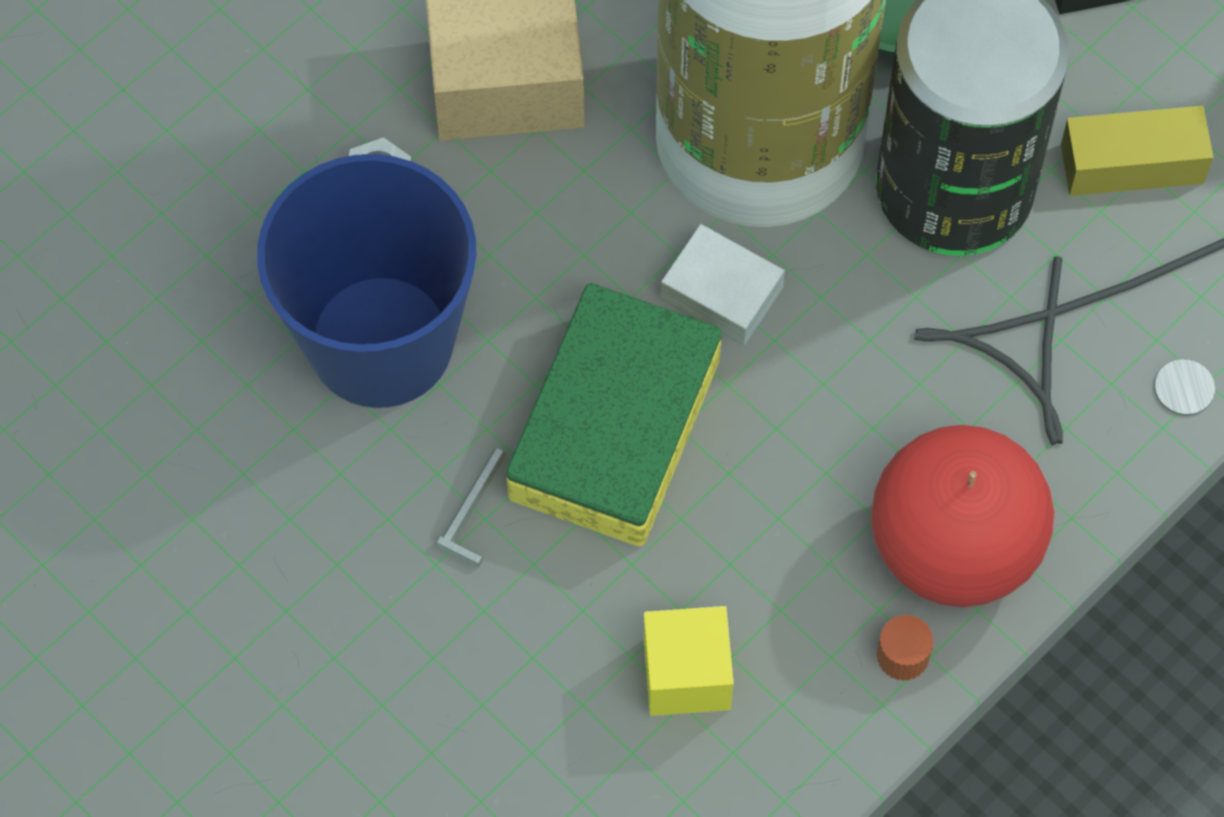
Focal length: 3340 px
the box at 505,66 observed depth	1.4 m
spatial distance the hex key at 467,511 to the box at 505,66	0.2 m
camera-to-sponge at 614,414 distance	1.3 m
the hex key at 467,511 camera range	1.3 m
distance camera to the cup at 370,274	1.4 m
